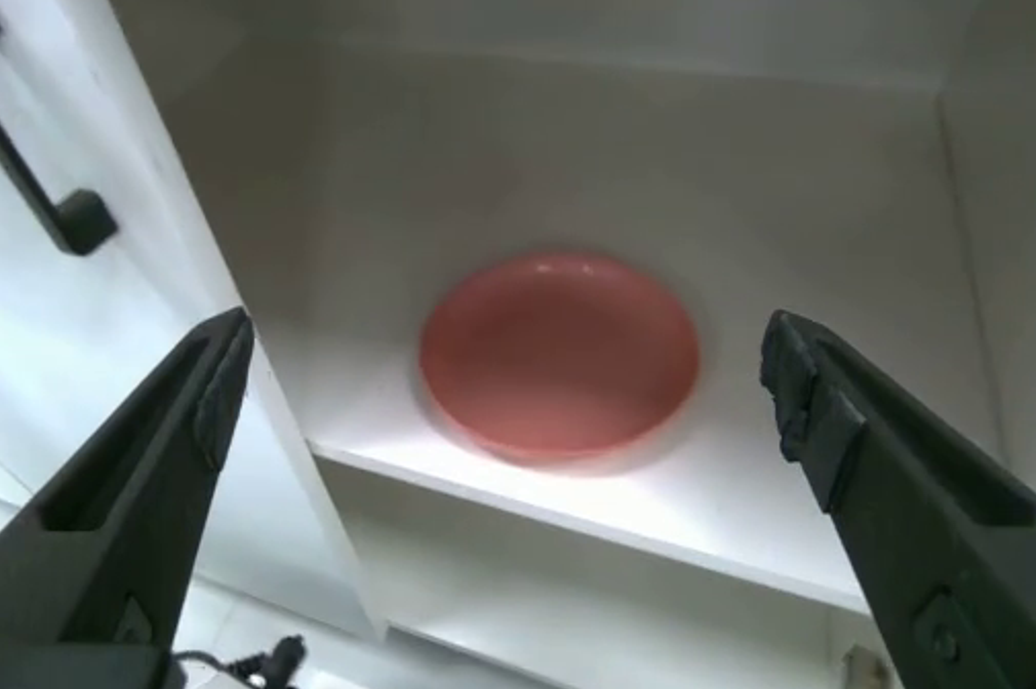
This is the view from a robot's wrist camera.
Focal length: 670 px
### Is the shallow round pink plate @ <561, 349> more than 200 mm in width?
No

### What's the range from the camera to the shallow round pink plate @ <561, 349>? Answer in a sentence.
The range from the camera to the shallow round pink plate @ <561, 349> is 399 mm.

